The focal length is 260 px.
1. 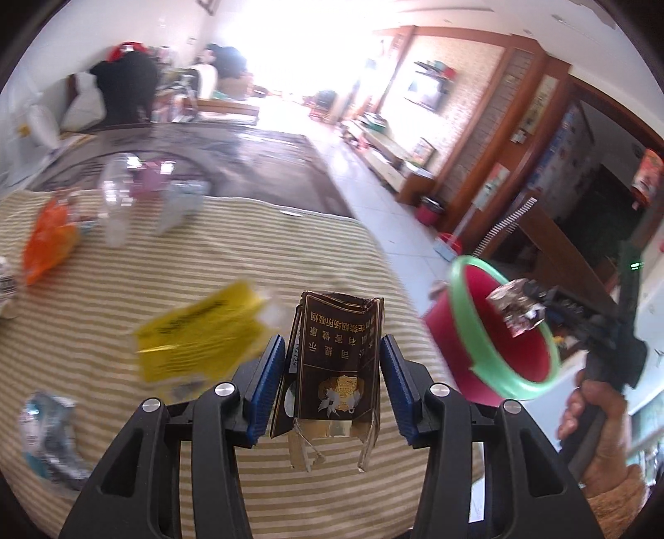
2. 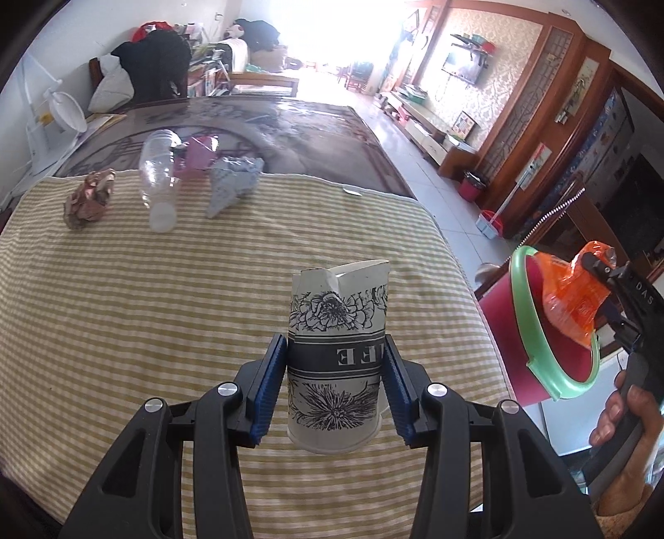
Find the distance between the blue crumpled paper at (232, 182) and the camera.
The depth is 24.8 cm.
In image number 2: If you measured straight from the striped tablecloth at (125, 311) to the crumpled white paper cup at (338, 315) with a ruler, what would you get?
Just about 19.9 cm.
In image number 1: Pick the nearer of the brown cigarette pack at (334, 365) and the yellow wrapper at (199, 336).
the brown cigarette pack
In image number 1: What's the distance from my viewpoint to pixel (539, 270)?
Approximately 48.3 cm.
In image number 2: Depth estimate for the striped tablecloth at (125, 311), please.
It's roughly 17.1 cm from the lens.
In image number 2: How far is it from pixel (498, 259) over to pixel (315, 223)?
The distance is about 194.1 cm.
